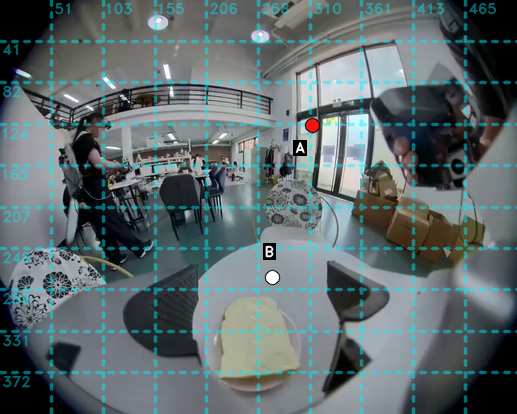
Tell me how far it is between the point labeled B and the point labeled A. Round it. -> Around 4.5 meters.
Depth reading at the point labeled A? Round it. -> Close to 3.4 meters.
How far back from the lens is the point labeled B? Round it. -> About 0.3 meters.
